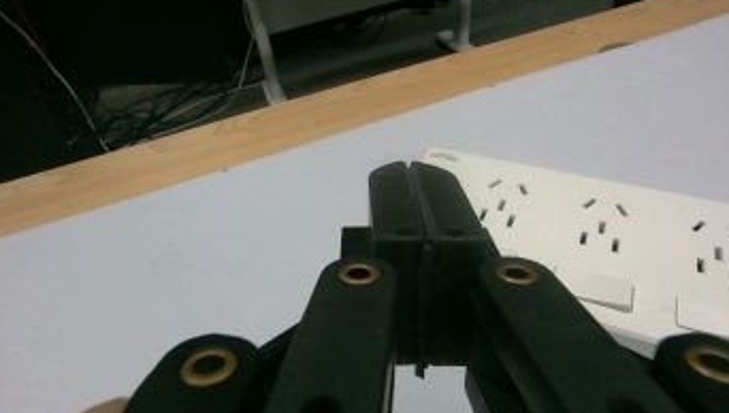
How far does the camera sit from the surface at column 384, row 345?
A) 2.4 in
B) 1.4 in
A)
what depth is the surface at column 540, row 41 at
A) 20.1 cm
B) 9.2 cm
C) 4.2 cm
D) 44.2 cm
D)
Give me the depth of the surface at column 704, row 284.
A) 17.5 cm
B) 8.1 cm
A)
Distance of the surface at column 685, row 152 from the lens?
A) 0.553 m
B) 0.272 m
B)
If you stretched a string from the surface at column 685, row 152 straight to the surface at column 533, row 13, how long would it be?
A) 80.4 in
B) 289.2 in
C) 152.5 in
A)
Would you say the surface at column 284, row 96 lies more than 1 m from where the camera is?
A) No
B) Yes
B)
